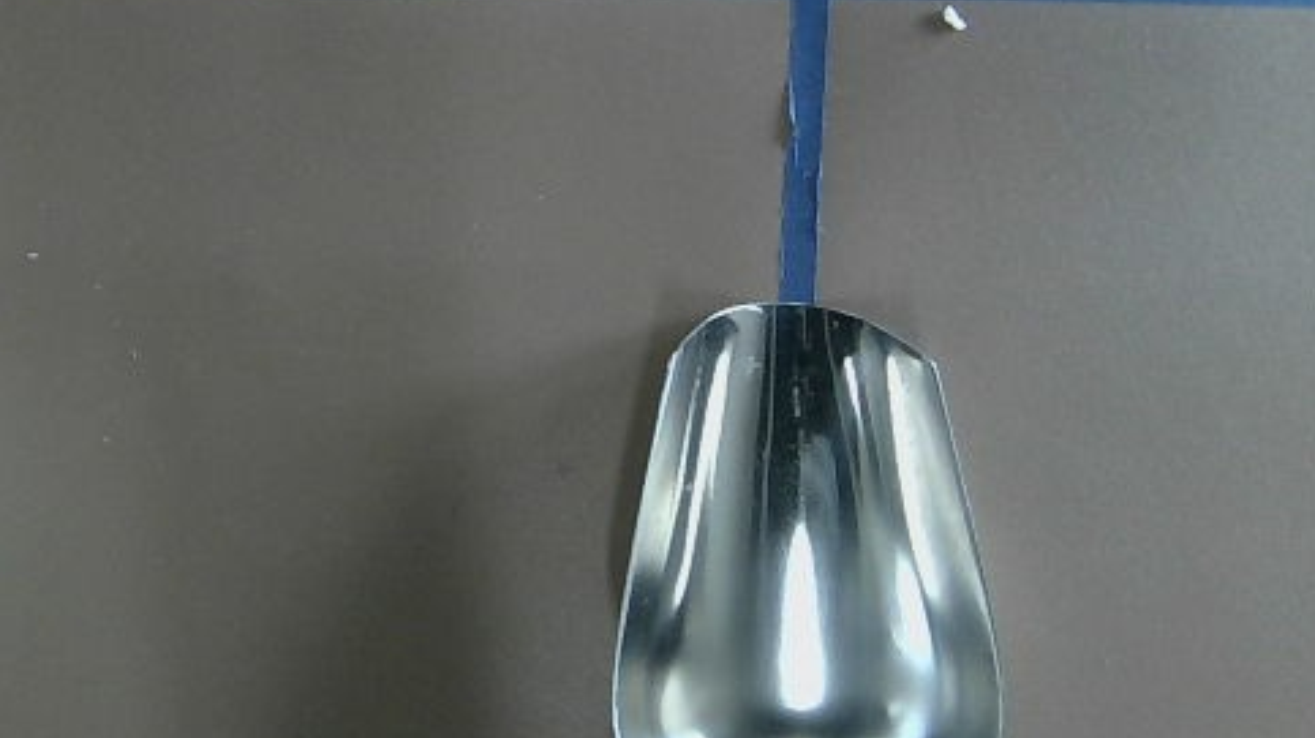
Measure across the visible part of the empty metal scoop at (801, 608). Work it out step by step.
Real size: about 9.6 cm
Edge pixels: (619, 608), (989, 608)
Apparent size = 989 - 619 = 370 px
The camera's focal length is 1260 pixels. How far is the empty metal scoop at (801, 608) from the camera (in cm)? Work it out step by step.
Depth = focal length * real size / apparent size = 1260 * 9.6 / 370 = 32.7 cm
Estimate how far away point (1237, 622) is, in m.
0.344
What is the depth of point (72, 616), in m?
0.360
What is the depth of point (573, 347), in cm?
35.0
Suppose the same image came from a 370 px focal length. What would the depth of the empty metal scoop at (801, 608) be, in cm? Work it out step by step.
Depth = focal length * real size / apparent size = 370 * 9.6 / 370 = 9.6 cm
